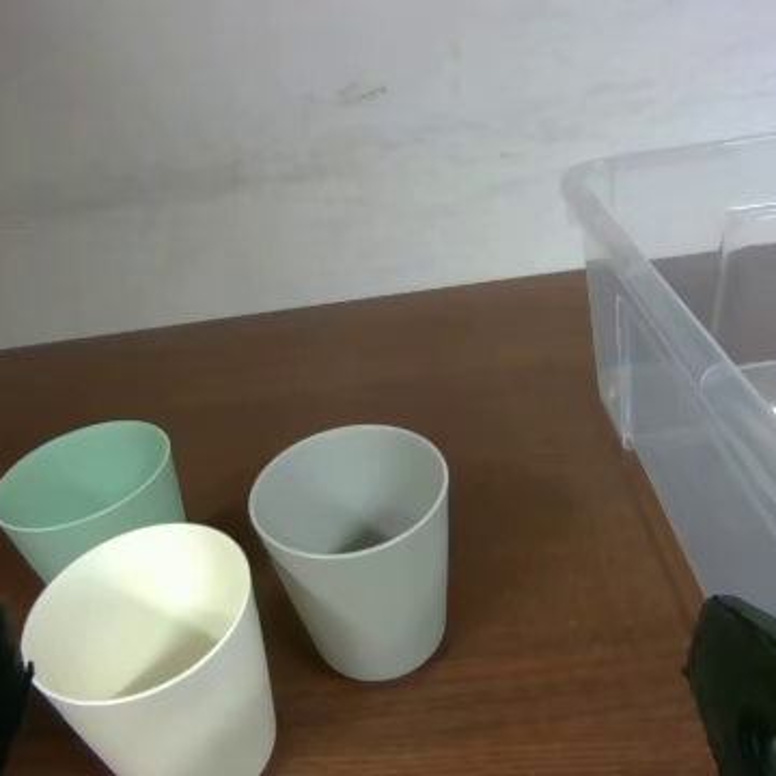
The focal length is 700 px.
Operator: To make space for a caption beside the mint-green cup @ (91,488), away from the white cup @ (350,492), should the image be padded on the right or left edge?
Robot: Left.
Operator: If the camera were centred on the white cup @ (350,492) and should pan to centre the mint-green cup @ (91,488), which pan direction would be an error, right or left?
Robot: Right.
